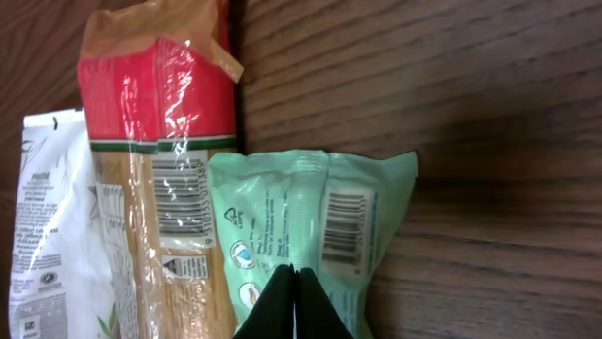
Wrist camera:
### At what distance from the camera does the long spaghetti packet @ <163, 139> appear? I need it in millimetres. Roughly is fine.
It's about 136 millimeters away.

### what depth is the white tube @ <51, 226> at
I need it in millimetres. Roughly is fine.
The white tube @ <51, 226> sits about 182 millimeters away.

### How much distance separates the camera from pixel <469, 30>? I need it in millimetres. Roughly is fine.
Approximately 104 millimeters.

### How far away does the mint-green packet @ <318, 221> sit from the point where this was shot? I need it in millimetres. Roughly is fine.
It's roughly 113 millimeters from the lens.

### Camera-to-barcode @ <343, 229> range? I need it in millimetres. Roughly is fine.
I'd say 110 millimeters.

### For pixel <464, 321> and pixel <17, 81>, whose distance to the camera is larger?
Pixel <17, 81> is deeper.

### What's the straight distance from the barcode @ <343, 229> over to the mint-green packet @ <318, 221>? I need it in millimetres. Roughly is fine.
Approximately 9 millimeters.

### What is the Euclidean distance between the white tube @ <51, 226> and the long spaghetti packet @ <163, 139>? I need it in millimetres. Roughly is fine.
~110 millimeters

